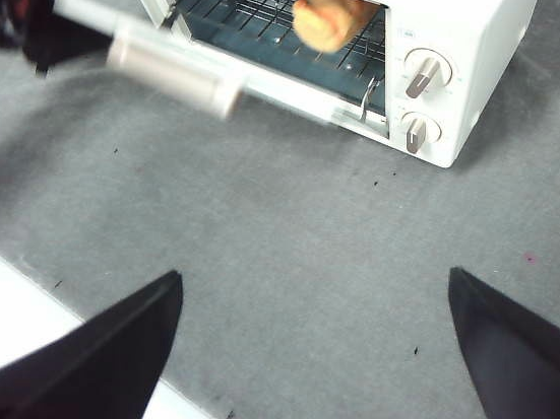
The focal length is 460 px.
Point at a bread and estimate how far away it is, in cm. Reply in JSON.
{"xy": [328, 17], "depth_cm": 38.3}
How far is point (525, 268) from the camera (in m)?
0.409
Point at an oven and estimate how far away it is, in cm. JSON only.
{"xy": [410, 84], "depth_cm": 33.6}
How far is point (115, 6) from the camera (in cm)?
68.0
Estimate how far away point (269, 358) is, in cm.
39.9
